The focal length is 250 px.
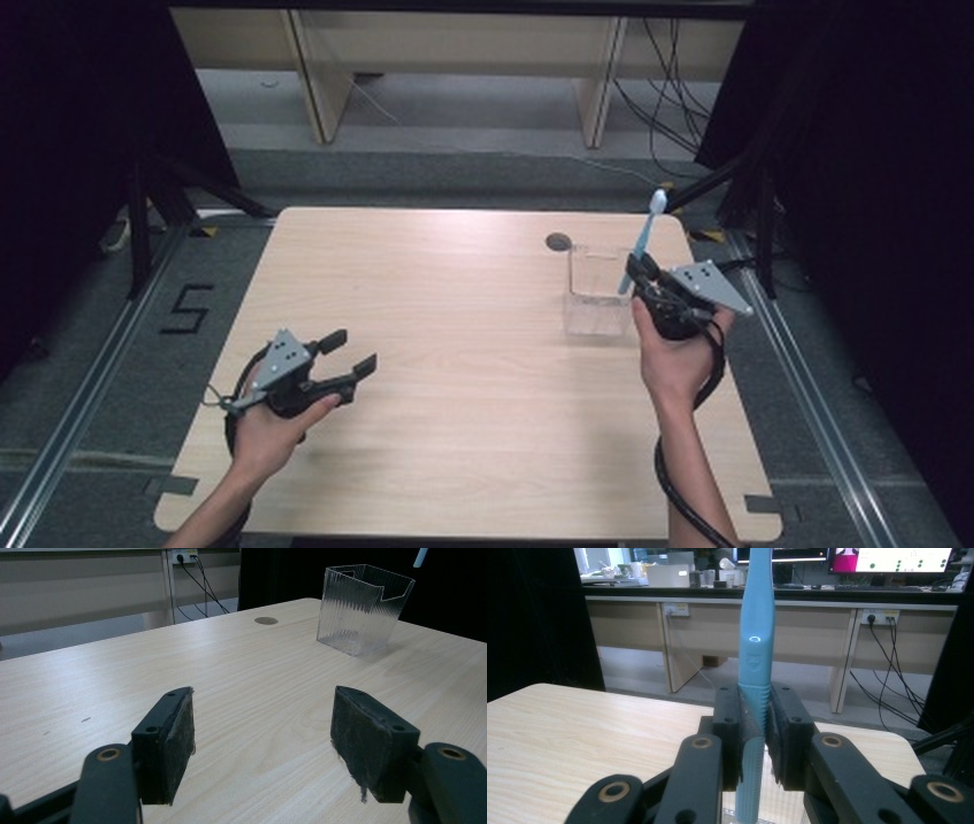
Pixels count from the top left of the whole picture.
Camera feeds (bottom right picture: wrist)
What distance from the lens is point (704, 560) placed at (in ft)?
6.366

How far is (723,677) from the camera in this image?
7.035 ft

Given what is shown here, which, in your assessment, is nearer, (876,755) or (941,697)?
(876,755)

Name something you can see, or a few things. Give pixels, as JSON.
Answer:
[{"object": "toothbrush", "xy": [755, 652]}]

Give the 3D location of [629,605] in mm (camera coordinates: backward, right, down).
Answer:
(-1678, -683, -537)

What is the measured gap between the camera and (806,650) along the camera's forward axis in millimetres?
1505

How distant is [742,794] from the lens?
0.349 feet

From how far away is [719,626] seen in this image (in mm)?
1583

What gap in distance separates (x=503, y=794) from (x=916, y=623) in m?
1.629

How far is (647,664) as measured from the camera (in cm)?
247.9

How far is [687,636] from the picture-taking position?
1.673m

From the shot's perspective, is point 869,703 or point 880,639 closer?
point 880,639

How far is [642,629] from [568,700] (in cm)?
130.4

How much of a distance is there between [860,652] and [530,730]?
1.505 m

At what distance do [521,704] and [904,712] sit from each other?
1913mm

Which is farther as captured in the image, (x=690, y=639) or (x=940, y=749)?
(x=690, y=639)

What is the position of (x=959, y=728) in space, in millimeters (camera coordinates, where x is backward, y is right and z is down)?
(-1023, 946, 174)

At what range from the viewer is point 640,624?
67.52 inches
